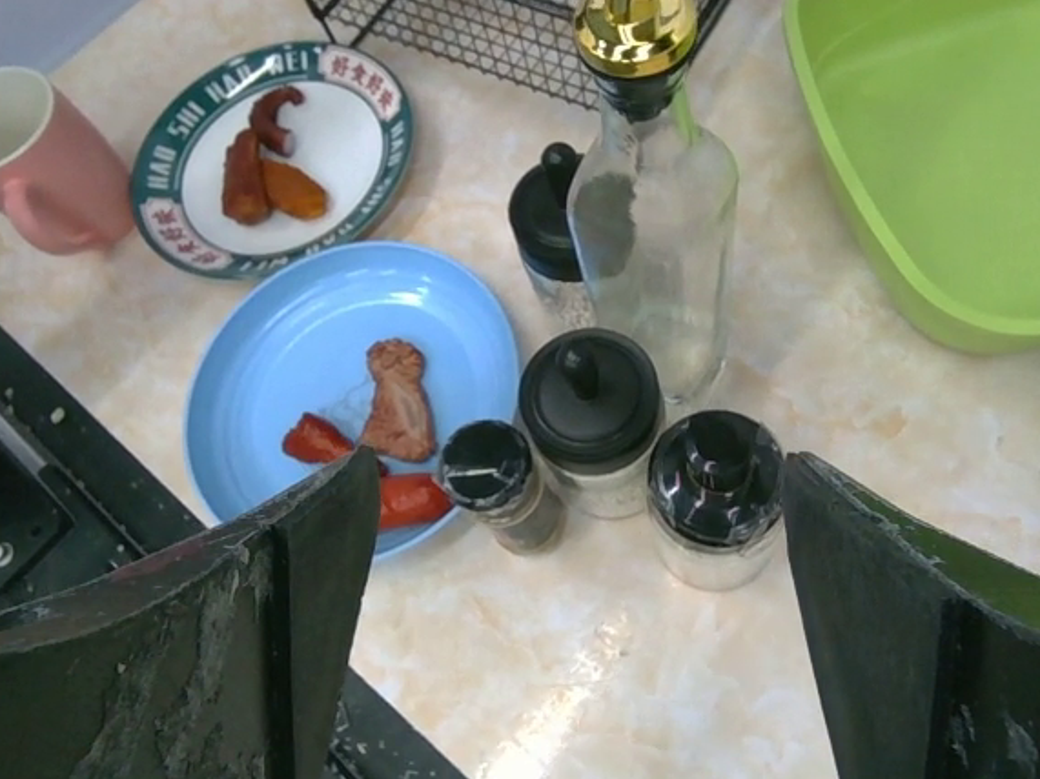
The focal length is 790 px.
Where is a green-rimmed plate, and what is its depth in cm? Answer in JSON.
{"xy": [350, 124], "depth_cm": 55.6}
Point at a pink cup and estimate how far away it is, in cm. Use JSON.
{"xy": [11, 142], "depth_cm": 49.5}
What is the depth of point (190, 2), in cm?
63.9
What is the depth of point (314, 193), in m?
0.52
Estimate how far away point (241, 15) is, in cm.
62.6
